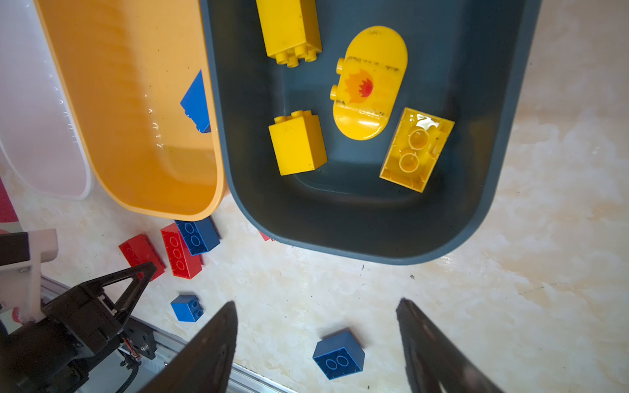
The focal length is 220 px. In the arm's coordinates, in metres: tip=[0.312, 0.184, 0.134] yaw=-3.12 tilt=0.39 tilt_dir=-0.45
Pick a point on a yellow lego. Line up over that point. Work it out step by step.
Yellow lego: pixel (422, 133)
Where the gripper would land: (347, 239)
Error right in the image ≈ 0.041 m
Error up in the image ≈ 0.065 m
Image right, in the arm's axes = (cos(yaw), sin(yaw)) = (cos(-3.12), sin(-3.12)) = (-1.000, -0.022)
Image up, in the arm's axes = (-sin(yaw), cos(yaw)) = (0.022, -1.000)
Move = error right × image right + error up × image up = 0.041 × (-1.000, -0.022) + 0.065 × (0.022, -1.000) = (-0.040, -0.066) m
Target = tip + move = (0.312, 0.184) + (-0.040, -0.066) = (0.272, 0.118) m
Distance to move = √((-0.040)² + (-0.066)²) = 0.077 m
Lined up before moving (within 0.02 m)? 0.077 ≥ 0.02, so no
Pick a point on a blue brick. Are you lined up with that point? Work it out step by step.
Blue brick: pixel (339, 355)
Where the gripper would land: (347, 239)
Error right in the image ≈ -0.012 m
Error up in the image ≈ -0.154 m
Image right, in the arm's axes = (cos(yaw), sin(yaw)) = (cos(-3.12), sin(-3.12)) = (-1.000, -0.022)
Image up, in the arm's axes = (-sin(yaw), cos(yaw)) = (0.022, -1.000)
Move = error right × image right + error up × image up = -0.012 × (-1.000, -0.022) + (-0.154) × (0.022, -1.000) = (0.009, 0.154) m
Target = tip + move = (0.312, 0.184) + (0.009, 0.154) = (0.321, 0.338) m
Distance to move = √(0.009² + 0.154²) = 0.154 m
Lined up (within 0.02 m)? 0.154 ≥ 0.02, so no
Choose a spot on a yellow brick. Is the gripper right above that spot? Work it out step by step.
Yellow brick: pixel (289, 22)
Where the gripper would land: (347, 239)
Error right in the image ≈ -0.048 m
Error up in the image ≈ 0.132 m
Image right, in the arm's axes = (cos(yaw), sin(yaw)) = (cos(-3.12), sin(-3.12)) = (-1.000, -0.022)
Image up, in the arm's axes = (-sin(yaw), cos(yaw)) = (0.022, -1.000)
Move = error right × image right + error up × image up = -0.048 × (-1.000, -0.022) + 0.132 × (0.022, -1.000) = (0.051, -0.131) m
Target = tip + move = (0.312, 0.184) + (0.051, -0.131) = (0.363, 0.053) m
Distance to move = √(0.051² + (-0.131)²) = 0.141 m
Lined up (within 0.02 m)? 0.141 ≥ 0.02, so no
